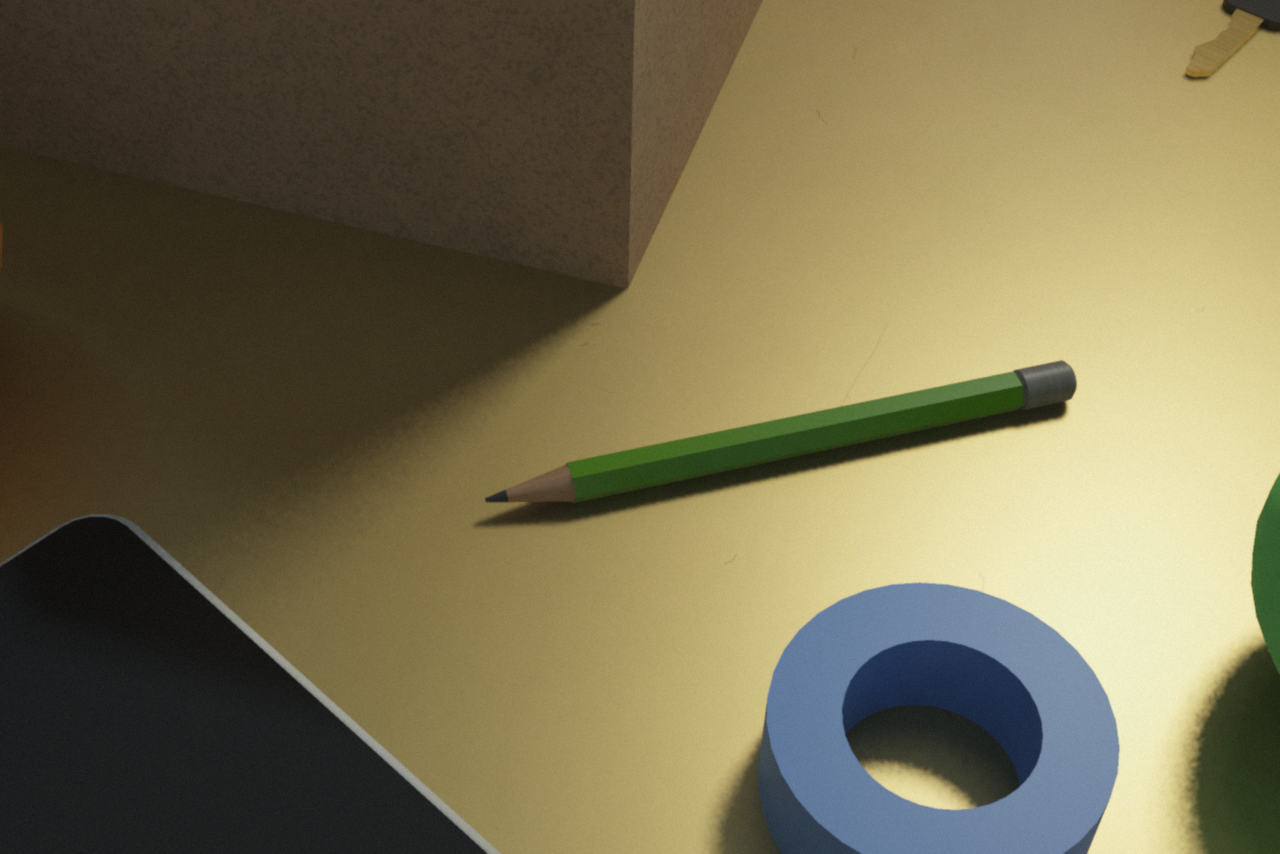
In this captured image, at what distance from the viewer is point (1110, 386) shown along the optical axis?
14.14 inches

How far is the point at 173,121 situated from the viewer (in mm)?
382

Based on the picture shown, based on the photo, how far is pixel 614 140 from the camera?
0.348m

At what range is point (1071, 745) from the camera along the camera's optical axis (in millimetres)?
278

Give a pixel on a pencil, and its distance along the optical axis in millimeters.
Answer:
(797,435), 338 millimeters

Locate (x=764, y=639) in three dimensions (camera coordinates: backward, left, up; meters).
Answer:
(-0.314, -0.022, -0.038)

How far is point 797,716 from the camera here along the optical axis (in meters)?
0.280

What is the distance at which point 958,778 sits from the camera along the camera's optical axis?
0.295 m

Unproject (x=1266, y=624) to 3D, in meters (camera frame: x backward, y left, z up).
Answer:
(-0.286, -0.102, -0.032)

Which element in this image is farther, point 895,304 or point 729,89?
point 729,89

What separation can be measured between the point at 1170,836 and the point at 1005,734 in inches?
1.21

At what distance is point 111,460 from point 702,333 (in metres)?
0.121

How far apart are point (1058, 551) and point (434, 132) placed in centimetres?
15.1

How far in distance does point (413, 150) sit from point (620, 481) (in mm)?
88

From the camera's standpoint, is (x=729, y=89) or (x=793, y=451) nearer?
(x=793, y=451)

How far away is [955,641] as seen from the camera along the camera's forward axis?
0.291 m

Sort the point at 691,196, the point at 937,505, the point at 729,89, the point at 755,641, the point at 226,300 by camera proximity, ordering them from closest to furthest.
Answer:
the point at 755,641, the point at 937,505, the point at 226,300, the point at 691,196, the point at 729,89

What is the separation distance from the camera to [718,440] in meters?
0.336
